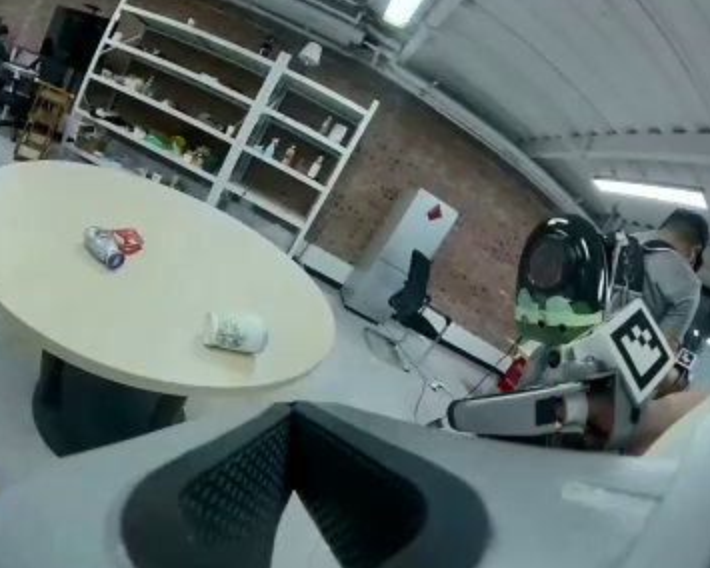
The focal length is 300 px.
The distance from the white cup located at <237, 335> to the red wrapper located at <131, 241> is 325 millimeters.
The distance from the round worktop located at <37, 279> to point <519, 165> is 4198 millimeters.
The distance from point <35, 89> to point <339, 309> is 4586 millimeters.
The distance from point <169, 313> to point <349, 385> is 1929 millimeters.
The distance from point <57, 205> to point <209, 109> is 3169 millimeters.
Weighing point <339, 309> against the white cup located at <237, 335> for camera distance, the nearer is the white cup located at <237, 335>.
